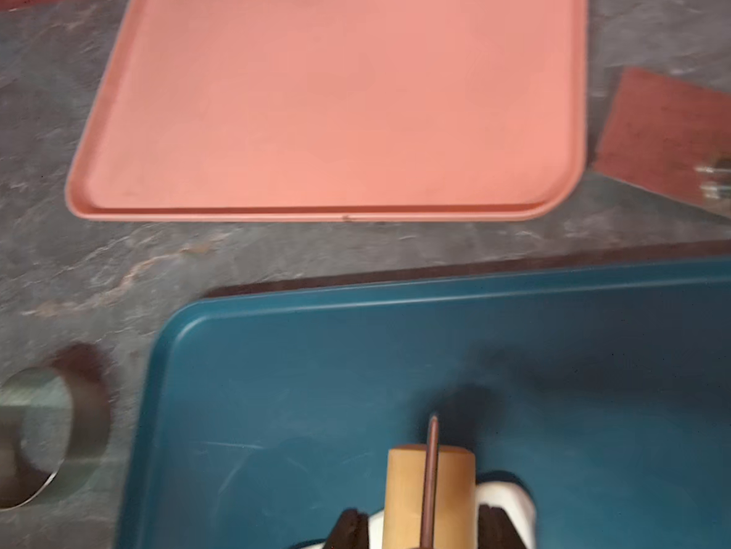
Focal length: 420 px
[request] Which is the closer of the two, pixel (267, 541) or pixel (728, 540)? Answer in a sentence.
[reply] Pixel (728, 540) is nearer.
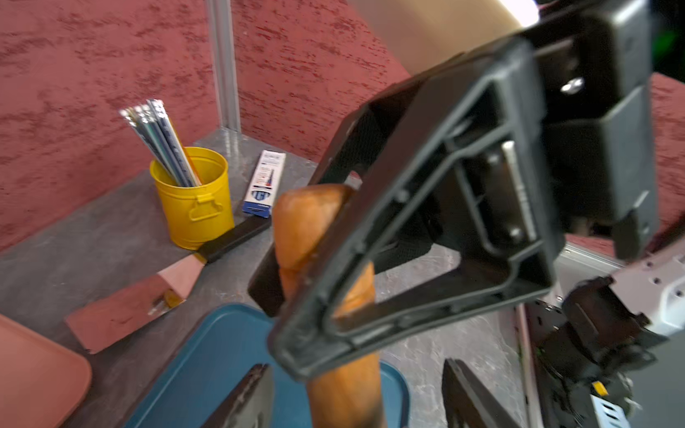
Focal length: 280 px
[request] Which is the closer of the two, pixel (145, 63) or pixel (470, 211)? Answer in a sentence.
[reply] Pixel (470, 211) is nearer.
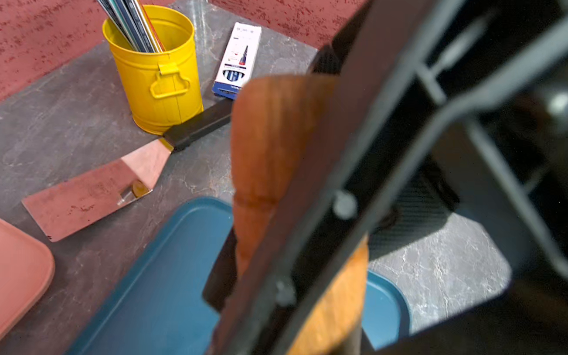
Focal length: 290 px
[request] Which is the closer of the two, pixel (77, 275) or pixel (180, 125)? Answer in a sentence.
[reply] Pixel (77, 275) is nearer.
